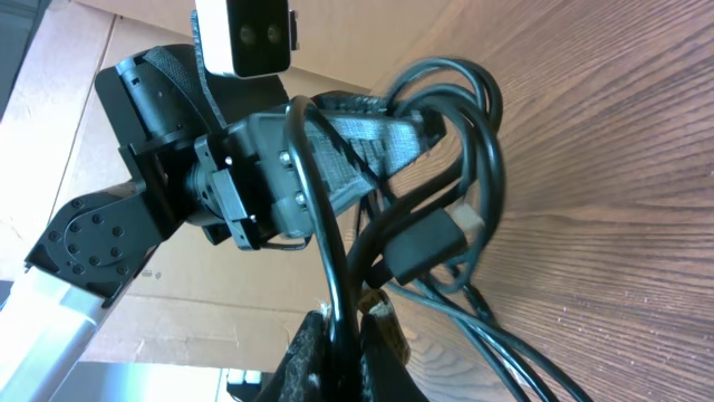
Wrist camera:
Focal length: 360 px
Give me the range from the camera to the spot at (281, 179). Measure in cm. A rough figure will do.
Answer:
18
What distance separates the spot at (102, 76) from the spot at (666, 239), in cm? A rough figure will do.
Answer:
38
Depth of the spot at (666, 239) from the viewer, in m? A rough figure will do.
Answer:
0.23
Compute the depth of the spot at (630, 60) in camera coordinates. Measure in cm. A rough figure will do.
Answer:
28
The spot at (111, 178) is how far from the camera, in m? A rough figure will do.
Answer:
0.83
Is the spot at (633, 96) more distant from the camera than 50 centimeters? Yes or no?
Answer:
No.
